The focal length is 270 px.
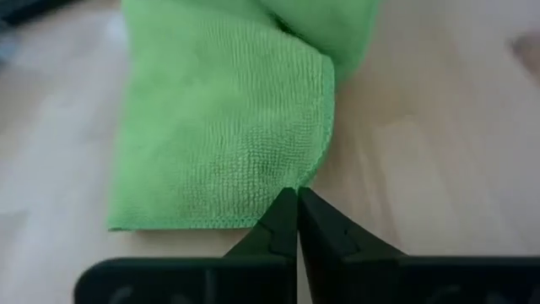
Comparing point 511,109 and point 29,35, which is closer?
point 511,109

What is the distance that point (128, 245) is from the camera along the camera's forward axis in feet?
0.443

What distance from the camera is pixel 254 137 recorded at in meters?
0.120

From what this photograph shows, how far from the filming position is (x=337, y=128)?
0.425 ft

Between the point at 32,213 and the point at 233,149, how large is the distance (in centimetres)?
14.8

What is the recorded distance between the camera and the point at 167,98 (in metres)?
0.150

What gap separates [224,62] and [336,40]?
0.056 m

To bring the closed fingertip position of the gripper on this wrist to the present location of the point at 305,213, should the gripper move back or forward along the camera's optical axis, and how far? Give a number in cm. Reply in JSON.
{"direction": "back", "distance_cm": 2.4}

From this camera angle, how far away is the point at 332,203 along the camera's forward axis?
0.368 feet

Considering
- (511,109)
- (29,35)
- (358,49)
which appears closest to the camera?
(511,109)

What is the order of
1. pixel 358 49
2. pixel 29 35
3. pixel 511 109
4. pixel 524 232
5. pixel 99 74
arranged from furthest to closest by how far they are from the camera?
pixel 29 35 > pixel 99 74 > pixel 358 49 > pixel 511 109 > pixel 524 232

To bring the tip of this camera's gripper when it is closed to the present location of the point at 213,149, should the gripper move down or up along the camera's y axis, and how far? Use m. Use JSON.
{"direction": "up", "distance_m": 0.021}

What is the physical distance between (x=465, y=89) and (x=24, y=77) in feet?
1.266

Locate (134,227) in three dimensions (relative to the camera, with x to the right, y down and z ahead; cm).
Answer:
(-6.4, 3.4, 12.6)

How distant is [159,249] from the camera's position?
0.128m

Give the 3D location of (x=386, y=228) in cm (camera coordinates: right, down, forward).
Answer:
(4.3, 2.7, 10.1)

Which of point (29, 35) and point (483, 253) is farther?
point (29, 35)

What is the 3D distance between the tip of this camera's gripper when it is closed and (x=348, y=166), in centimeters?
2.8

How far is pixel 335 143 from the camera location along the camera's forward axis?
126mm

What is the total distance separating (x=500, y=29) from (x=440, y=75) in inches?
1.47

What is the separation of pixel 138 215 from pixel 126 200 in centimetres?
1.2

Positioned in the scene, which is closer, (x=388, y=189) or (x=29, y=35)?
(x=388, y=189)

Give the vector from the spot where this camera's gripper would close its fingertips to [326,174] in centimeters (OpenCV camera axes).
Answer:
(1.4, -1.0, 1.0)

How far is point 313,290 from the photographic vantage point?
0.081 m

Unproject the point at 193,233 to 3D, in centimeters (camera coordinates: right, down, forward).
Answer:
(-3.6, 3.7, 12.7)

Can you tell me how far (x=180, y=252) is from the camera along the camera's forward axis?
4.86 inches

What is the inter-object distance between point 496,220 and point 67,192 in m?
0.220
